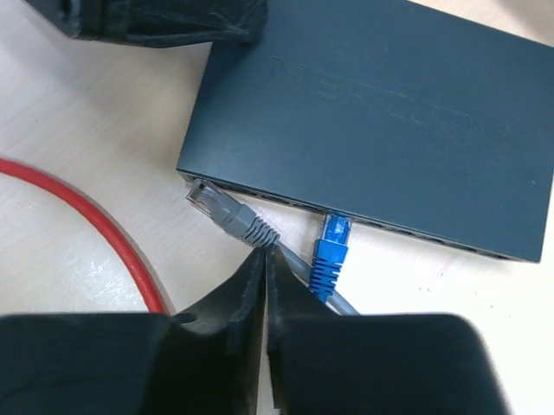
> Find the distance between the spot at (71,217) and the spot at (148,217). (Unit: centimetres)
3.4 centimetres
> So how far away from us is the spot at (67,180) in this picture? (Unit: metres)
0.152 metres
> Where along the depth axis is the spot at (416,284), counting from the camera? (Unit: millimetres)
163 millimetres
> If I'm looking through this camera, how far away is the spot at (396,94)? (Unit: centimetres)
14.6 centimetres
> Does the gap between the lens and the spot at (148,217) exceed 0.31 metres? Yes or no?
no
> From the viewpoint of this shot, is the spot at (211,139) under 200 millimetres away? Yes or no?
yes
